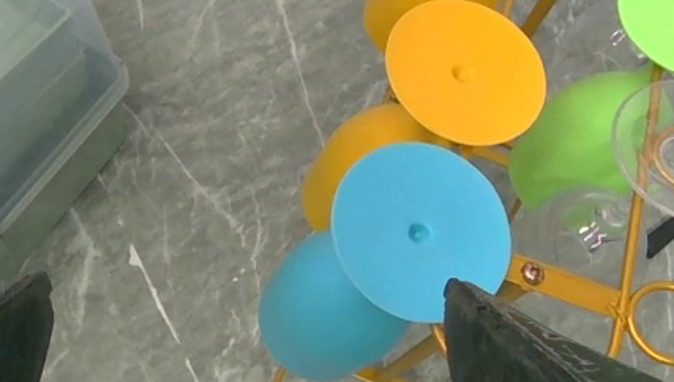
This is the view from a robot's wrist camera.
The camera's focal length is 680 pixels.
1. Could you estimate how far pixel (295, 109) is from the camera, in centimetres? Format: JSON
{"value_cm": 68.2}
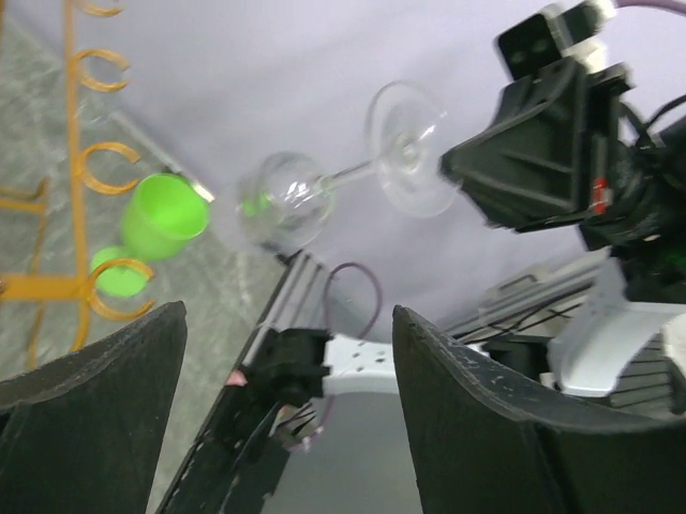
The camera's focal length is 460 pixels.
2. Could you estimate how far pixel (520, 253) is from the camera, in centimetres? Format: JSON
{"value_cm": 76.7}
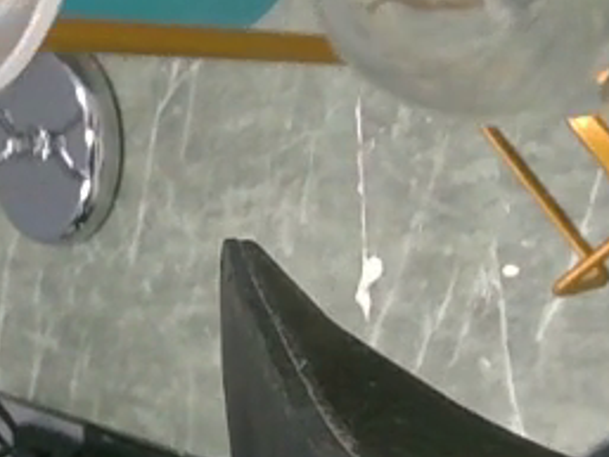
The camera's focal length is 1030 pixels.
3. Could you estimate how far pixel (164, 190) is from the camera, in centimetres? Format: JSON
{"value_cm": 65.9}
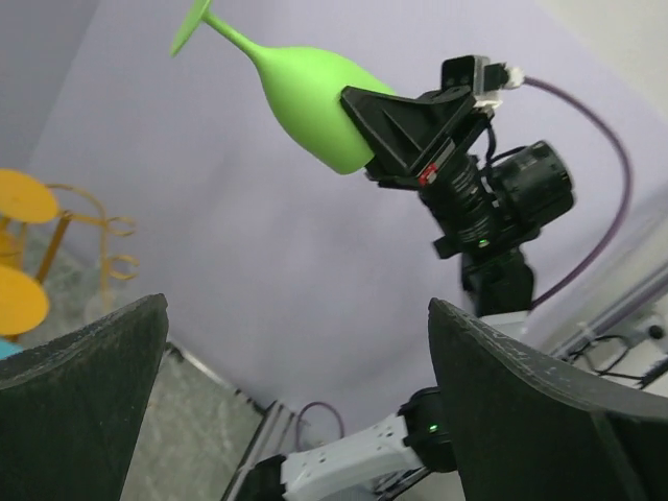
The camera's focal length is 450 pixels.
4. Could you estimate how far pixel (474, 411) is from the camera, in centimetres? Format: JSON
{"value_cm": 10.7}
